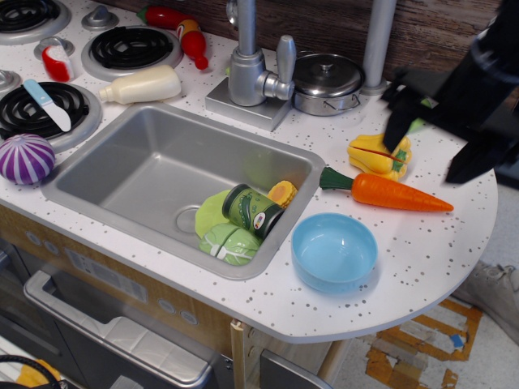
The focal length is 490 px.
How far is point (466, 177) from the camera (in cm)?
35.7
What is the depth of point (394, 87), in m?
0.338
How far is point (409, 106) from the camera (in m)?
0.335
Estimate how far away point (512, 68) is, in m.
0.276
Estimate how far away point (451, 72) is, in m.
0.337
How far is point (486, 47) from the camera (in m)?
0.285
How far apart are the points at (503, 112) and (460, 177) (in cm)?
5.5
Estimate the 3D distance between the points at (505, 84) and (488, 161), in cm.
6.3
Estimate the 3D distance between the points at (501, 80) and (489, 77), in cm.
1.2
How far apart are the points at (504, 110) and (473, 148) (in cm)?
3.4
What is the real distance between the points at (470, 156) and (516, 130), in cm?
3.6
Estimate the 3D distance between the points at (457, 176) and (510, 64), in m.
0.104
